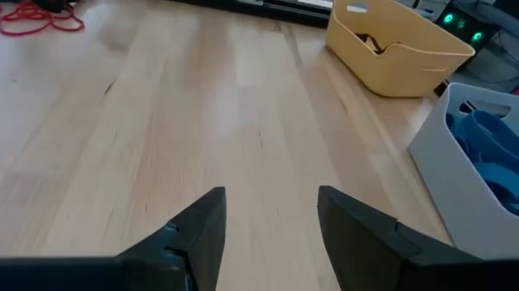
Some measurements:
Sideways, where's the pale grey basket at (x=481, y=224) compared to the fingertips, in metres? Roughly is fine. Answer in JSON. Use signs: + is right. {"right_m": 0.18}
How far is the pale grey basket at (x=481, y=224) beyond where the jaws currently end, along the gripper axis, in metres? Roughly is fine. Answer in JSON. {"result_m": 0.10}
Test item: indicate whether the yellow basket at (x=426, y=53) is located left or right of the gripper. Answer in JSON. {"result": "right"}
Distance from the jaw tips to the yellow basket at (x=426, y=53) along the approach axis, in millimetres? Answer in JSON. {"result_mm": 280}
